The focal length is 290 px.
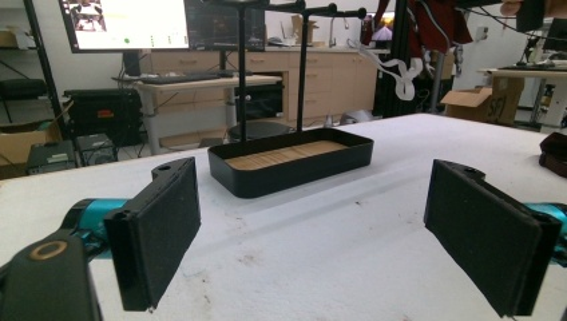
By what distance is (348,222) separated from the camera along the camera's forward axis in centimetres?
24.9

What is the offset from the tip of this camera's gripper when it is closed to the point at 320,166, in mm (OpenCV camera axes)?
(31, -1, 214)

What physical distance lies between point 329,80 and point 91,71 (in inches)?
90.69

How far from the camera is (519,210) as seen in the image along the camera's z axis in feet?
0.205

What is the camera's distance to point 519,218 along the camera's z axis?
6.1 centimetres

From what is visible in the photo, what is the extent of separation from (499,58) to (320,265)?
16.132ft

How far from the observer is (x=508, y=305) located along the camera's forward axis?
0.064 meters

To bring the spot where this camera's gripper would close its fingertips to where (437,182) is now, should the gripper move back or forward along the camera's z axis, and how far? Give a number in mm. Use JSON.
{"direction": "back", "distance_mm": 19}

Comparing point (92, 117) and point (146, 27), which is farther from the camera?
point (92, 117)

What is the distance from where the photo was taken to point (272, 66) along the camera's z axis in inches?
110.44

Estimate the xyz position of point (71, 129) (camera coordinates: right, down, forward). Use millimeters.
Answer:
(-1691, -250, 2294)

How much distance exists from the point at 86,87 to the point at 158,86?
1711mm

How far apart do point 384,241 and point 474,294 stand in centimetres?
6.6

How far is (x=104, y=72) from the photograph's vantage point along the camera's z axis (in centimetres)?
258.3

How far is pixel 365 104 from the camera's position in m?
3.605

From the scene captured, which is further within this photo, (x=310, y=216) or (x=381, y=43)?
(x=381, y=43)

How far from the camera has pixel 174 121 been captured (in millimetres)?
1843

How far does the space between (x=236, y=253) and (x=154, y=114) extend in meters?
1.691

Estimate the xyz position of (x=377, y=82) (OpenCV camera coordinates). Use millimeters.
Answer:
(1168, -973, 3605)

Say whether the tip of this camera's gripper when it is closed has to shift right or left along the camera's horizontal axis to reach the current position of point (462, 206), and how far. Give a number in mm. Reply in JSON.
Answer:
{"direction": "right", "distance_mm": 40}

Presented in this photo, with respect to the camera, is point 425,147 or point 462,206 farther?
point 425,147

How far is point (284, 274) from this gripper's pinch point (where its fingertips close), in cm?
10.3

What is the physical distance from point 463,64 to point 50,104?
14.817 feet

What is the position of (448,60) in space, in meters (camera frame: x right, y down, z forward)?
(1.989, -1.202, 3.480)

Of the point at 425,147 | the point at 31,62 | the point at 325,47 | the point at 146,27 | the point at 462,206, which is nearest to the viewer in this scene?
the point at 462,206

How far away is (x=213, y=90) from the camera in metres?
2.238

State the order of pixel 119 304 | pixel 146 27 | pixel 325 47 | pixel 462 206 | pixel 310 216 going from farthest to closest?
pixel 325 47, pixel 146 27, pixel 310 216, pixel 119 304, pixel 462 206
